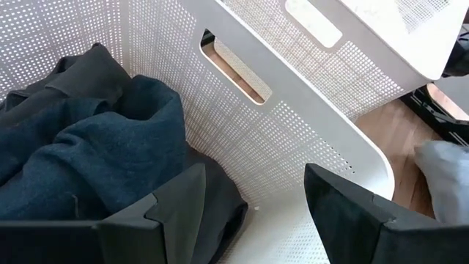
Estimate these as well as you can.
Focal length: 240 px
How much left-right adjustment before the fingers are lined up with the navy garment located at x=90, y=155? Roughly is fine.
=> Estimate: 111 millimetres left.
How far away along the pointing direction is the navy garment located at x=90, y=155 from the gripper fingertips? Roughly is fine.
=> Looks like 52 millimetres.
